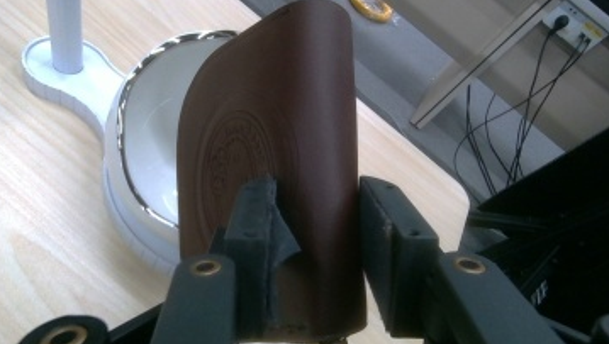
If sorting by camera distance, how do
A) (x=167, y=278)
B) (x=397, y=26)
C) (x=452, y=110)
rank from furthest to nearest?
(x=397, y=26), (x=452, y=110), (x=167, y=278)

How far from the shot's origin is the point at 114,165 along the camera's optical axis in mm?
182

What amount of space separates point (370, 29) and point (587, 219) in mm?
1393

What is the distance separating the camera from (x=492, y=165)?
5.850 feet

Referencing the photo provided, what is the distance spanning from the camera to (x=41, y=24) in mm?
292

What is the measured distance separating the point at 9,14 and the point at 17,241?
0.646ft

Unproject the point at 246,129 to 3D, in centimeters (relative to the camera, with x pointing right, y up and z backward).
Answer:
(-1.9, 1.4, -12.1)

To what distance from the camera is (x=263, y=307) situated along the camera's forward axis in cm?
7.4

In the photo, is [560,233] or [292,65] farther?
[560,233]

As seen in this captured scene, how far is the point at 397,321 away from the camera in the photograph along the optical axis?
0.078 metres

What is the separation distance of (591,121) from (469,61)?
466 millimetres

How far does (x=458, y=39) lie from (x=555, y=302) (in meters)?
0.948

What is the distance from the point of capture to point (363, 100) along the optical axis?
64.53 inches

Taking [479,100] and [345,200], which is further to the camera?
[479,100]

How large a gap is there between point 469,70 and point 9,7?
4.849 feet

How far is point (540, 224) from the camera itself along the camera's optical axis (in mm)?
1190

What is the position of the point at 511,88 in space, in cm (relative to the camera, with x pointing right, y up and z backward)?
(76.7, 30.8, -142.3)

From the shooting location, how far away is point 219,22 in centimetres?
40.1

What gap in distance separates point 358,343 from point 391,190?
8.83 inches

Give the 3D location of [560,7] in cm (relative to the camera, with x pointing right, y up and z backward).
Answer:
(80.5, 51.8, -122.1)

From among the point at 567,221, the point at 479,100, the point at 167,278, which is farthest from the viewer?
the point at 479,100

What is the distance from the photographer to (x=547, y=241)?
1142 mm

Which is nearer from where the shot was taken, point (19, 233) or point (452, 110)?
point (19, 233)
